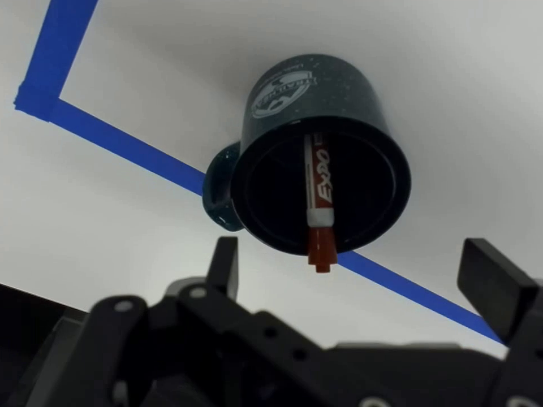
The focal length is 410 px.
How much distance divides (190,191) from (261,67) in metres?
0.128

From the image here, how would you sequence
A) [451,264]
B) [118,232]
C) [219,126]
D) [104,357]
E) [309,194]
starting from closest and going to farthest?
[104,357] → [309,194] → [219,126] → [118,232] → [451,264]

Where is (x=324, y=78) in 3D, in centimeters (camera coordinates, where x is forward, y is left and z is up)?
(24.6, -3.1, 7.4)

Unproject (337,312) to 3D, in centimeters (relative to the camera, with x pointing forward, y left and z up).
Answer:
(48.7, -7.7, -12.8)

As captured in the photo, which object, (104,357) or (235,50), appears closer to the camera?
(104,357)

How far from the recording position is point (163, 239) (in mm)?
399

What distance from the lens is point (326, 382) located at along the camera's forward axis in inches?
2.93

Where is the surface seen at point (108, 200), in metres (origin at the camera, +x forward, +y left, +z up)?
(0.364, 0.144, 0.002)

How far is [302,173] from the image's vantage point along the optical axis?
0.965 feet

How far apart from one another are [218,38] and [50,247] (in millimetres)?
274

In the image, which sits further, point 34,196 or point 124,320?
point 34,196

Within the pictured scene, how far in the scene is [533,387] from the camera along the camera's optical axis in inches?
2.89

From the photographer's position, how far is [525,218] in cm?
37.9

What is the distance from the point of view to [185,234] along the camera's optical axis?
394 millimetres

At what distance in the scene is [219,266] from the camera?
0.432 feet

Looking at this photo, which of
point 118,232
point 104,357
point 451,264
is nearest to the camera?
point 104,357

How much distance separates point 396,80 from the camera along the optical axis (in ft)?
0.943

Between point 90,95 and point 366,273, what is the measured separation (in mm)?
308

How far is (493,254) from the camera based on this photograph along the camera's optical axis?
0.461 ft

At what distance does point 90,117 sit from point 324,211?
187 millimetres

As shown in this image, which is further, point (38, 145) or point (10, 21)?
point (38, 145)

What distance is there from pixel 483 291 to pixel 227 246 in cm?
8.9

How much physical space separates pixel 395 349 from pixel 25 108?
0.311 m
